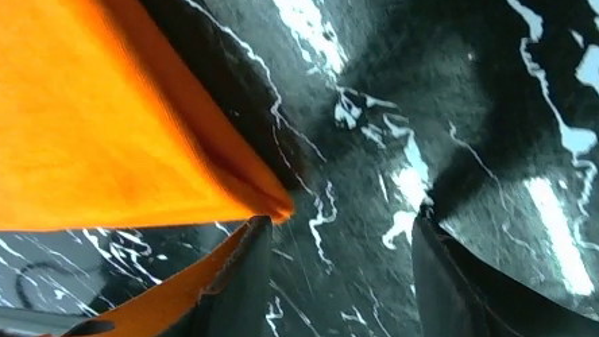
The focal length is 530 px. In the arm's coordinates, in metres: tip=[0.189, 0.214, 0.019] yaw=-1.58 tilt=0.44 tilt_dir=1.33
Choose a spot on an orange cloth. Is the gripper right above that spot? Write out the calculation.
Orange cloth: at (61, 116)
Going straight down, the gripper lands at: (356, 202)
Gap right in the picture ≈ -0.087 m
Gap up in the picture ≈ 0.019 m
Picture right, in the arm's axes = (cos(yaw), sin(yaw)) = (cos(-1.58), sin(-1.58)) = (-0.009, -1.000)
Picture up, in the arm's axes = (-sin(yaw), cos(yaw)) = (1.000, -0.009)
Move = gap right × picture right + gap up × picture up = -0.087 × (-0.009, -1.000) + 0.019 × (1.000, -0.009) = (0.020, 0.087) m
Goal = tip + move = (0.189, 0.214) + (0.020, 0.087) = (0.209, 0.301) m
Length of the move = √(0.020² + 0.087²) = 0.089 m
Lined up (within 0.02 m)? 0.089 ≥ 0.02, so no
